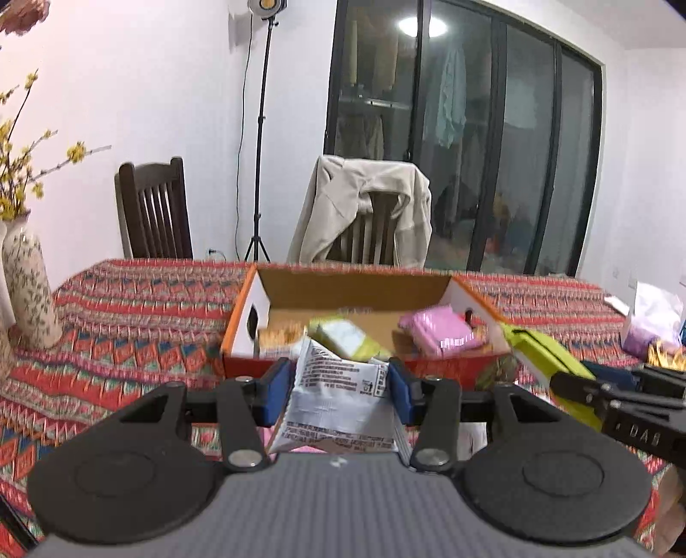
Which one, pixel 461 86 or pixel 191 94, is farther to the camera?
pixel 461 86

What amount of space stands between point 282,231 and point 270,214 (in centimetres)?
12.6

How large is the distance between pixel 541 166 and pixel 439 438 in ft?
8.79

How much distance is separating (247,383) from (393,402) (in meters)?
0.06

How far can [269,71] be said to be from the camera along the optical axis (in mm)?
1464

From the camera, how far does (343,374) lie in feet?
0.44

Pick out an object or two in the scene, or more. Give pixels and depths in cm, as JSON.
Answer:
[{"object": "open orange-red cardboard box", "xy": [240, 339], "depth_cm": 32.0}, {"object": "pink packet", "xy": [442, 333], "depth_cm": 35.3}, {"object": "silver-white foil snack packet", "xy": [339, 399], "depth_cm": 12.8}]

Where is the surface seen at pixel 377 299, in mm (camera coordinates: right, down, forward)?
(59, 21, 513)

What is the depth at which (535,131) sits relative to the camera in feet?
6.28

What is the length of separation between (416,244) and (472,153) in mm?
1295

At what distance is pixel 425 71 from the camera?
170.8cm

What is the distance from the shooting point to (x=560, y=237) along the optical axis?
2.31m

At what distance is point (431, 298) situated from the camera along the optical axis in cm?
52.5

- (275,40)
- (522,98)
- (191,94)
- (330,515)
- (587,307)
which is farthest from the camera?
(522,98)

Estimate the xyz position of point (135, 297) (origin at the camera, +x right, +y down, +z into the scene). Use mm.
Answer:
(-361, 19, 481)

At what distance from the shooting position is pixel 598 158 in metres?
1.94

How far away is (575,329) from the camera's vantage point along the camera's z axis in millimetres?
502

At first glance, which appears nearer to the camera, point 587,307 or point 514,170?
point 587,307
